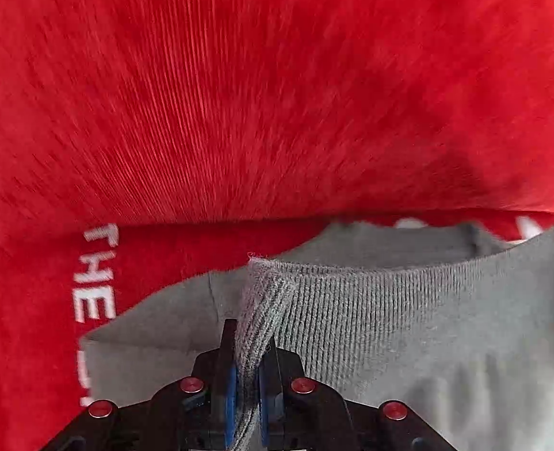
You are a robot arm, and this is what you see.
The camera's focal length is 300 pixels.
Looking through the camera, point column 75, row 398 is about 15.4 cm away.
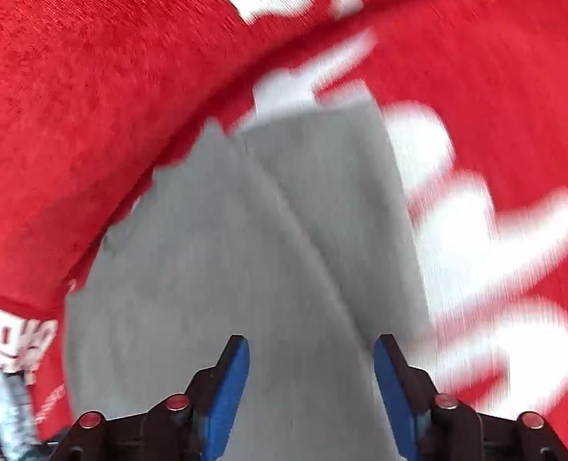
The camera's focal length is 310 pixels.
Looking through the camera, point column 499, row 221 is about 12.4 cm away.
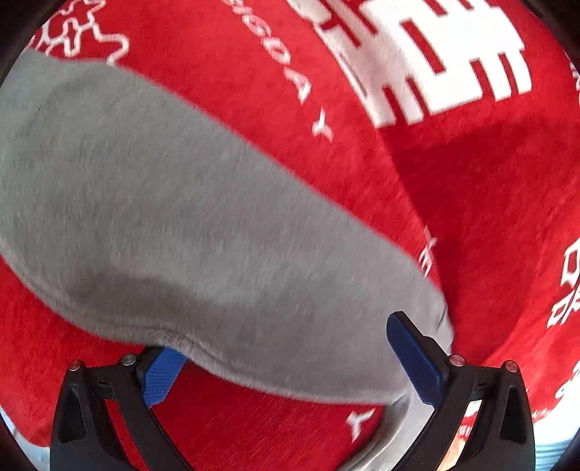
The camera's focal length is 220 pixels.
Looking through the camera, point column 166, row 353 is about 7.6 cm away.
